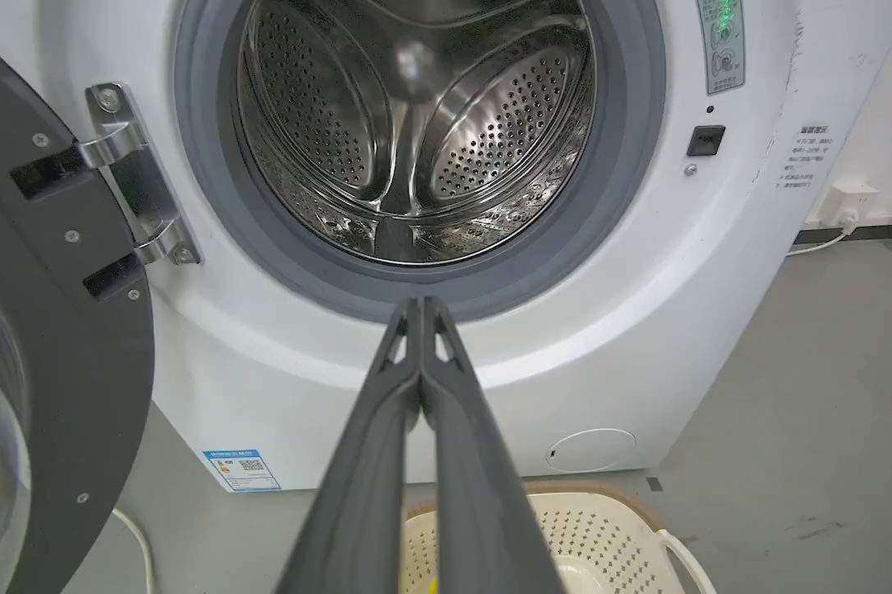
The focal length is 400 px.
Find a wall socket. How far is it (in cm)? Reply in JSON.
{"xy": [851, 195], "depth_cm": 85.8}
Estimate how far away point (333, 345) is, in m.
0.41
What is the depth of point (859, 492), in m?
0.52
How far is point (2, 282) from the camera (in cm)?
21.8
